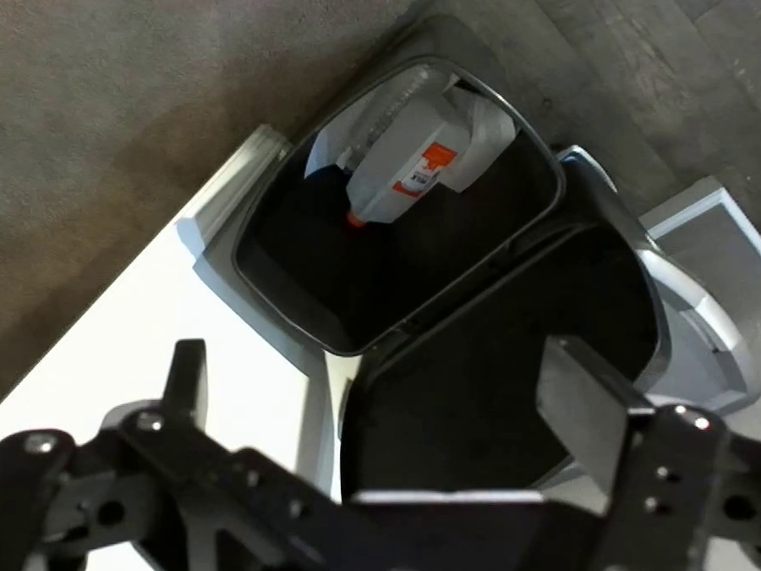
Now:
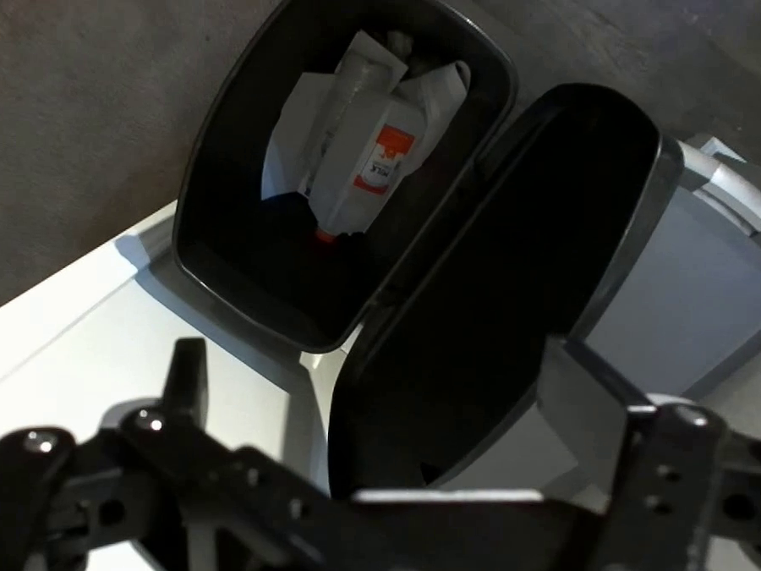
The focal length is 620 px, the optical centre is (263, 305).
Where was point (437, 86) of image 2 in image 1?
[489, 113]
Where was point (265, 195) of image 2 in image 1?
[307, 173]
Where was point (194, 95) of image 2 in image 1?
[249, 43]
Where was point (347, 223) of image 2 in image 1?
[379, 214]
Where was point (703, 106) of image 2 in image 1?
[723, 153]
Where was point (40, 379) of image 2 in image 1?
[125, 382]
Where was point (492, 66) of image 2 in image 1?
[546, 166]
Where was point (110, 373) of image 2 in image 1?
hidden
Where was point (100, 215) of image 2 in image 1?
[138, 138]
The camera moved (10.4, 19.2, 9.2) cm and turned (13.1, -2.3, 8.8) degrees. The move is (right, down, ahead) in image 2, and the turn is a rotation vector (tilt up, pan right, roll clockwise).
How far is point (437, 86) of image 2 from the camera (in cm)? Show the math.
In image 1: (489, 113)
Lens distortion: small
Without the rotation = (489, 113) rotated by (-13.1, 2.3, -8.8) degrees = (485, 226)
Disparity in y = 226 - 86 = 140 px
Pixels from centre = 226 - 305 = -79 px
Depth = (focal length × move down - pixels from centre × move ahead) / disparity = (620 × 19.2 - (-79) × 9.2) / 140 = (11904 - (-726.8)) / 140 = 12630.8 / 140 = 90.2 cm
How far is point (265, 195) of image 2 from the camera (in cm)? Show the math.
In image 1: (307, 173)
Lens distortion: small
Without the rotation = (307, 173) rotated by (-13.1, 2.3, -8.8) degrees = (321, 309)
Disparity in y = 309 - 195 = 114 px
Pixels from centre = 309 - 305 = 4 px
Depth = (focal length × move down - pixels from centre × move ahead) / disparity = (620 × 19.2 - 4 × 9.2) / 114 = (11904 - 36.8) / 114 = 11867.2 / 114 = 104.1 cm
